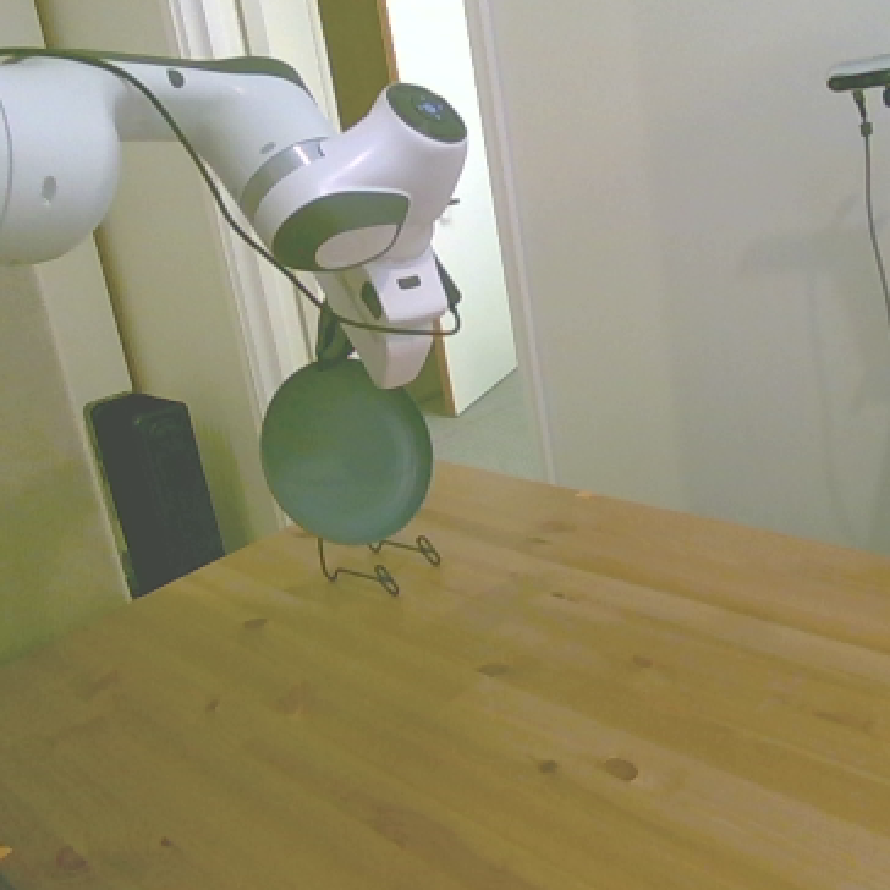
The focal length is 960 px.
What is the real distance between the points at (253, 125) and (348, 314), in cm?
22.2
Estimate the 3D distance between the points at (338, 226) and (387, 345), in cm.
15.5
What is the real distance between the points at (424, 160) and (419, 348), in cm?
18.8
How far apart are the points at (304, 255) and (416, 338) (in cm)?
16.0
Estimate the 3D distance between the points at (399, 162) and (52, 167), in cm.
26.1
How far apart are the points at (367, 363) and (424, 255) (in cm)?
11.5
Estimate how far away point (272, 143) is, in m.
0.695
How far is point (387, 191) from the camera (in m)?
0.720
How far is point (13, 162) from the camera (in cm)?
48.2
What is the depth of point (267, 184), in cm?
68.7
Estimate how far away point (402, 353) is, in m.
0.834
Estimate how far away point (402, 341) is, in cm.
82.8
